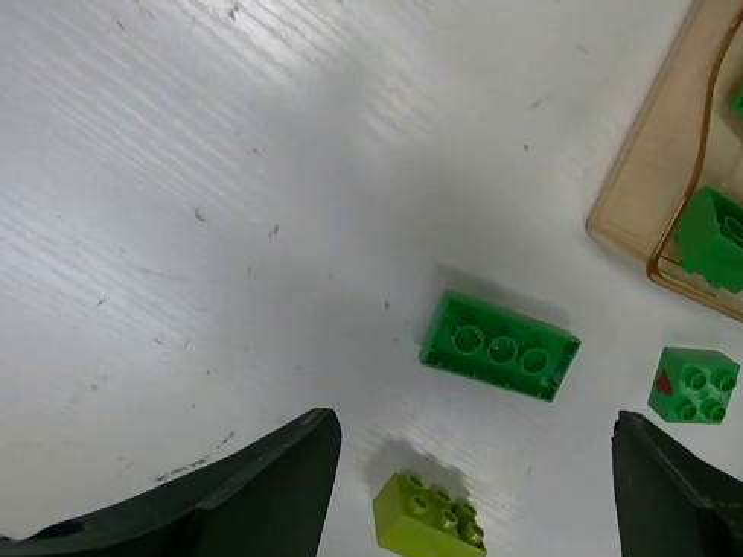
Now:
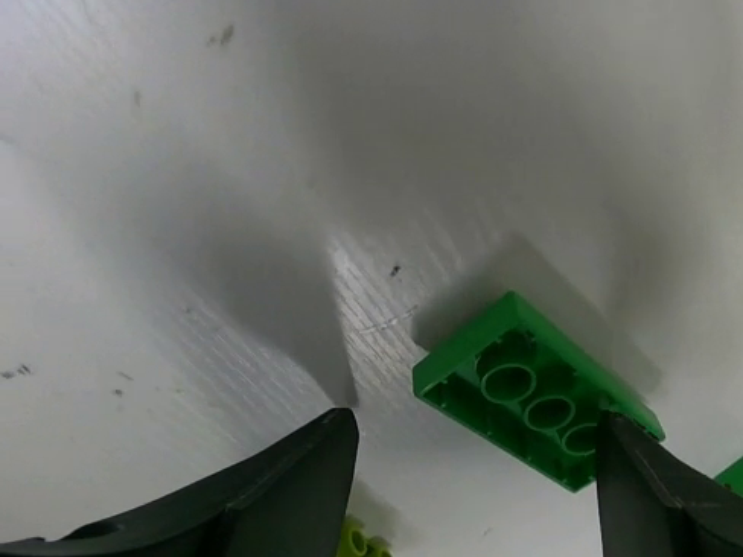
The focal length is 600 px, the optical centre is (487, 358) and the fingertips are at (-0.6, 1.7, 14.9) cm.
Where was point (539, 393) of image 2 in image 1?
[489, 340]
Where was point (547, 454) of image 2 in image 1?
[518, 379]
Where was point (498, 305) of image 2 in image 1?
[443, 299]
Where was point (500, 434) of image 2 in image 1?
[481, 374]
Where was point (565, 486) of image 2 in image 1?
[541, 398]
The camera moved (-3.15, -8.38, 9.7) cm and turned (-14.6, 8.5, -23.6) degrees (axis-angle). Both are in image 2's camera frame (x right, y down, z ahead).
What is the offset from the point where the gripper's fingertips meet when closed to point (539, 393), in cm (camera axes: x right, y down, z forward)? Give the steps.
In image 1: (489, 340)
Lens distortion: small
Corrected for the turn = (489, 340) rotated by (14.6, -8.5, 23.6) degrees = (440, 169)
Shift in y = 169 − 393 = -224 px
Pixels from centre = 169 − 358 = -189 px
Depth = (focal length × move down − pixels from centre × move ahead) ÷ shift = (600 × (-8.38) − (-189) × 9.7) ÷ (-224) = (-5028 − (-1833.3)) ÷ (-224) = -3194.7 ÷ (-224) = 14.3 cm
Right of the camera = (x − centre x) × depth ÷ focal length = (539 − 487) × 14.3 ÷ 600 = 1.2 cm
Down from the camera = (y − centre y) × depth ÷ focal length = (393 − 358) × 14.3 ÷ 600 = 0.8 cm
Offset = (right, down, depth) − fingertips = (1.2, 0.8, 14.3) − (-0.6, 1.7, 14.9) = (1.8, -0.9, -0.6) cm
Between the fingers? maybe
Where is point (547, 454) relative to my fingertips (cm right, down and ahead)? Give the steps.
In image 1: (518, 379)
Lens distortion: small
Corrected for the turn = (518, 379) rotated by (14.6, -8.5, 23.6) degrees = (451, 220)
Shift in y = 220 − 454 = -234 px
Pixels from centre = 220 − 358 = -138 px
Depth = (focal length × move down − pixels from centre × move ahead) ÷ shift = (600 × (-8.38) − (-138) × 9.7) ÷ (-234) = (-5028 − (-1338.6)) ÷ (-234) = -3689.4 ÷ (-234) = 15.8 cm
Right of the camera = (x − centre x) × depth ÷ focal length = (547 − 487) × 15.8 ÷ 600 = 1.6 cm
Down from the camera = (y − centre y) × depth ÷ focal length = (454 − 358) × 15.8 ÷ 600 = 2.5 cm
Offset = (right, down, depth) − fingertips = (1.6, 2.5, 15.8) − (-0.6, 1.7, 14.9) = (2.2, 0.8, 0.9) cm
Between the fingers? maybe
